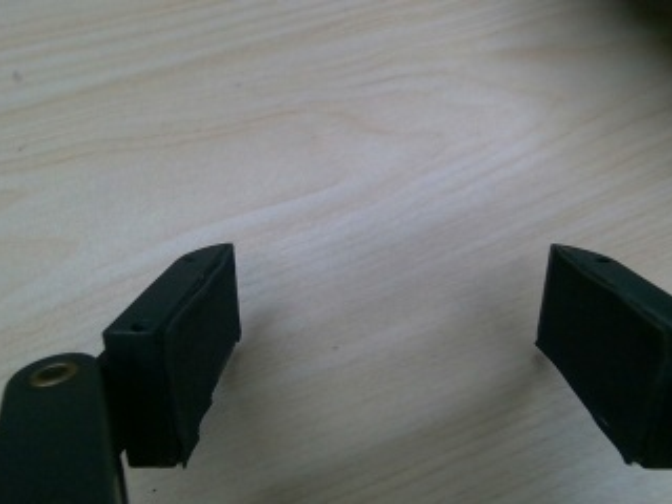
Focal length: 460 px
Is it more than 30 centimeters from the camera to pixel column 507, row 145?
Nope.
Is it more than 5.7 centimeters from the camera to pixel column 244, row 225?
Yep.
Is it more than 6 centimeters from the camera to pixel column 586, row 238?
Yep.
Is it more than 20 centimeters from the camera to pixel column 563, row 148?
Nope.
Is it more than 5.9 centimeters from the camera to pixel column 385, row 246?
Yep.
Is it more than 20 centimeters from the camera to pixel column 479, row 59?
Nope.
